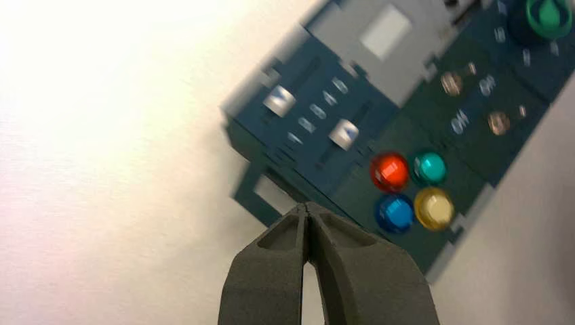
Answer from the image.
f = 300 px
> In terms of distance to the camera, which is greater: the surface at [271, 74] or the surface at [512, 184]?
The surface at [512, 184].
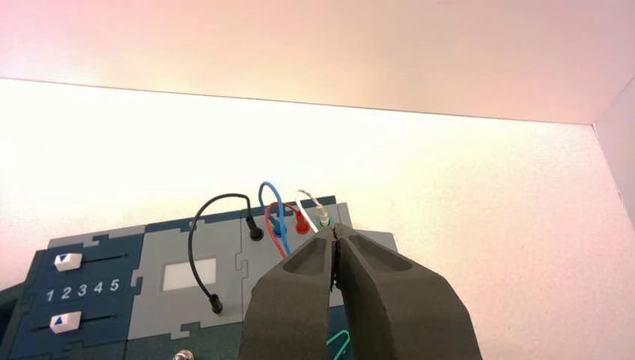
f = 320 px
> In terms of distance to the camera, which is greater: the surface at [320, 135] or the surface at [465, 192]?
The surface at [320, 135].
